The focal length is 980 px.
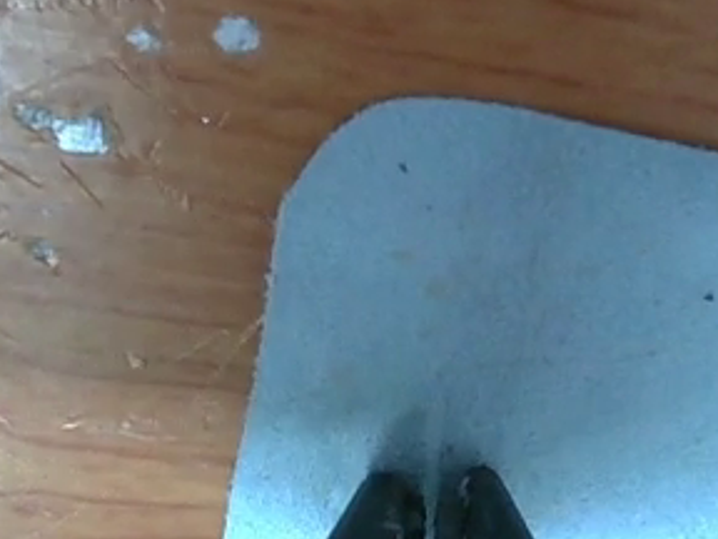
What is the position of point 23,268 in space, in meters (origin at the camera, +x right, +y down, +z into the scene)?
(-0.027, 0.000, 0.081)

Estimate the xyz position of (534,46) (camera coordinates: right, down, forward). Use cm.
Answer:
(1.2, -1.6, 6.7)

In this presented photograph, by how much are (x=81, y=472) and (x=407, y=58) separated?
5.4 centimetres

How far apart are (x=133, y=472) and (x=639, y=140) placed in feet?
0.19

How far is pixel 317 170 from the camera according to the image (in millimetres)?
74

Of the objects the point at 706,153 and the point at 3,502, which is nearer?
the point at 706,153

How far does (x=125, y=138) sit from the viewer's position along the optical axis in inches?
2.88

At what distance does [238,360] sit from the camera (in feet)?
0.29

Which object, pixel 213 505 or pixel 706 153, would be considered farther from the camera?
pixel 213 505

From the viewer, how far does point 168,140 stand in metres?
0.07

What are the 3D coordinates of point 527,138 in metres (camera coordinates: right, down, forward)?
(0.012, -0.010, 0.071)

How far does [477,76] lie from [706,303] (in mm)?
29

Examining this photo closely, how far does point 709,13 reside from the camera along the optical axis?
0.07 m

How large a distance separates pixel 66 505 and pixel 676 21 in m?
0.07

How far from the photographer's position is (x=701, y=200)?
7.4cm

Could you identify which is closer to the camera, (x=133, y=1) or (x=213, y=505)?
(x=133, y=1)

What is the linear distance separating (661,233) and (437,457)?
0.103ft

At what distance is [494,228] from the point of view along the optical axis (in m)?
0.08

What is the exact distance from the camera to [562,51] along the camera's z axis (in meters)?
0.07

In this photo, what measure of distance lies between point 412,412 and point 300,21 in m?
0.04

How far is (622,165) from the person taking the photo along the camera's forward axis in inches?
2.84
